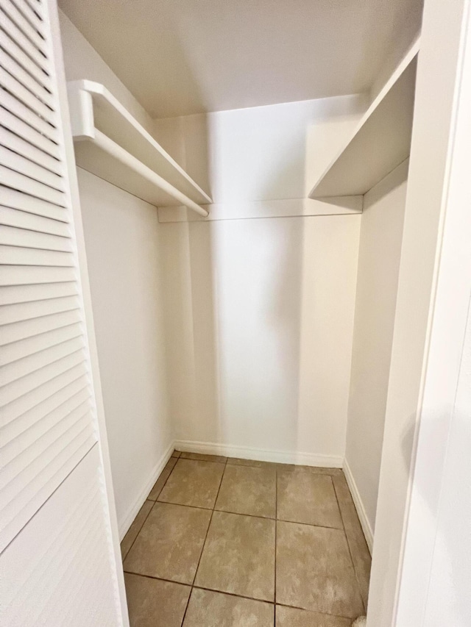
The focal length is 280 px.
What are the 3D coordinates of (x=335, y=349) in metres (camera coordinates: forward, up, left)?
(1.80, -0.24, -0.65)

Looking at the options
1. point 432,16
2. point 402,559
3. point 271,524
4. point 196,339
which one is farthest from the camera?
point 196,339

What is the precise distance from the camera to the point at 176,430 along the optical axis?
2.12 metres

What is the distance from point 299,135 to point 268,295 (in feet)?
3.16

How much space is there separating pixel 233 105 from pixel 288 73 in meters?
0.38

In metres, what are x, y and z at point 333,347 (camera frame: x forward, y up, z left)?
(1.80, -0.22, -0.64)

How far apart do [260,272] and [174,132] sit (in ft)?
3.39

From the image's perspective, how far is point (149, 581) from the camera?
125 cm

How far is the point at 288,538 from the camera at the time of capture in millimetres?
1434

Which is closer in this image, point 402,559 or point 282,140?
point 402,559

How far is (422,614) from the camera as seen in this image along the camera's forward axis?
0.68 m

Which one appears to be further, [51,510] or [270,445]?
[270,445]

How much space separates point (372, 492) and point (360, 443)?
0.26 meters

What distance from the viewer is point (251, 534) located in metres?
1.46

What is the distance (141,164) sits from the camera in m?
1.04

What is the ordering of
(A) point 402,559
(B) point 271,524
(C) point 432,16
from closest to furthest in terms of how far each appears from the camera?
(C) point 432,16 < (A) point 402,559 < (B) point 271,524

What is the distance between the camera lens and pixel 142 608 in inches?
45.4

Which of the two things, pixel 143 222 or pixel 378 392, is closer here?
pixel 378 392

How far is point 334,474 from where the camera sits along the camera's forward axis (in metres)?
1.87

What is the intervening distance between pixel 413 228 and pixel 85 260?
2.72 feet

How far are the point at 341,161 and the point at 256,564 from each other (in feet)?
6.08

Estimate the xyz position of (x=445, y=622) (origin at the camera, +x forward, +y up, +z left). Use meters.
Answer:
(0.63, -0.71, -0.48)

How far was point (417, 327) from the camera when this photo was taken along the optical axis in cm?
61
